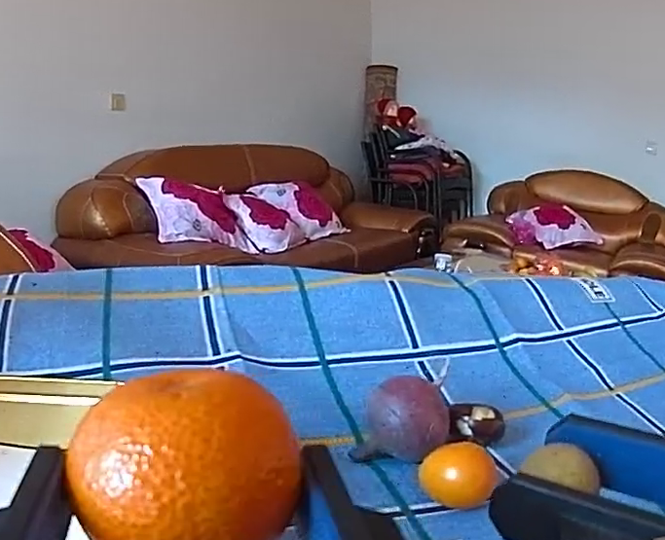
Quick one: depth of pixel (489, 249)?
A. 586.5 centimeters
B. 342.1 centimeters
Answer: B
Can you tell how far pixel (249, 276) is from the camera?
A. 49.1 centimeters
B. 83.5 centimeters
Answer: A
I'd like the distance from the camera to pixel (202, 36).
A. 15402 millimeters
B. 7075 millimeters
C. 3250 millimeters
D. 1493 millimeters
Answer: C
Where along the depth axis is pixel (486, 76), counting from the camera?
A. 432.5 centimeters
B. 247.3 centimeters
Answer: A
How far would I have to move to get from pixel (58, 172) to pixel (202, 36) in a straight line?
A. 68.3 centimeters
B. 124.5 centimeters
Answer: B
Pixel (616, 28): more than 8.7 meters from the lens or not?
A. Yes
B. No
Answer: B
